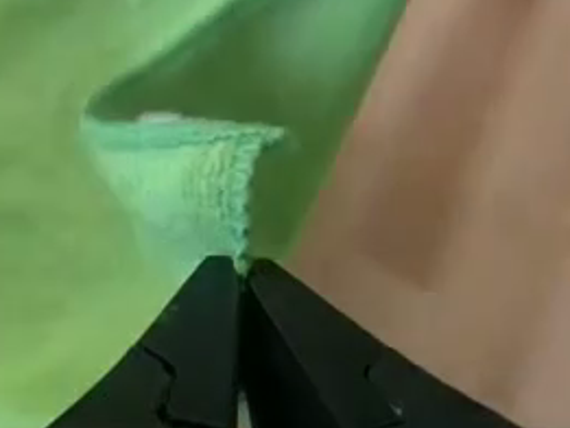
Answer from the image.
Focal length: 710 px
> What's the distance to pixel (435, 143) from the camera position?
36.0 centimeters
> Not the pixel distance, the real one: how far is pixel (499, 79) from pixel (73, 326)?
25.9 centimeters
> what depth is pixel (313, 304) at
8.9 centimeters
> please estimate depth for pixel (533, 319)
33.1 centimeters
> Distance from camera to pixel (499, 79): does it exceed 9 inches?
Yes
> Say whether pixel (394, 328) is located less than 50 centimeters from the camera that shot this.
Yes
